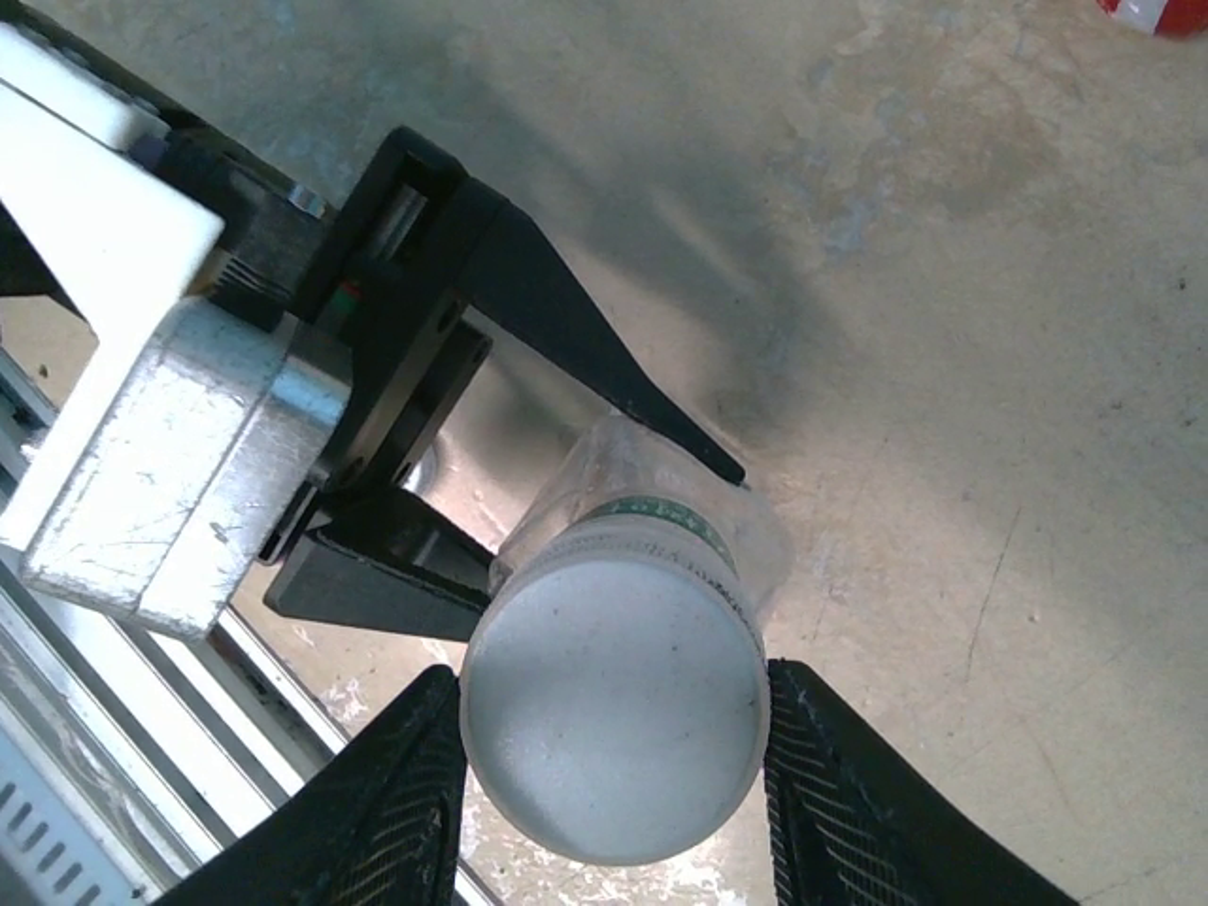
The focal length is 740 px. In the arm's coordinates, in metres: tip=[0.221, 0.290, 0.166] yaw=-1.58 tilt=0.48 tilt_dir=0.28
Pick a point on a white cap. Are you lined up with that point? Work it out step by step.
White cap: at (614, 708)
Spot straight below the gripper: (615, 700)
Offset right in the image ≈ 0.001 m
Offset up in the image ≈ 0.002 m
Image right, in the arm's axes = (cos(yaw), sin(yaw)) = (cos(-1.58), sin(-1.58)) = (-0.009, -1.000)
Image up, in the arm's axes = (-sin(yaw), cos(yaw)) = (1.000, -0.009)
Move = offset right · image right + offset up · image up = 0.001 · (-0.009, -1.000) + 0.002 · (1.000, -0.009) = (0.002, -0.001) m
Target = tip + move = (0.221, 0.290) + (0.002, -0.001) = (0.223, 0.289) m
Length of the move = √(0.002² + (-0.001)²) = 0.002 m
Lined up (within 0.02 m)? 0.002 < 0.02, so yes
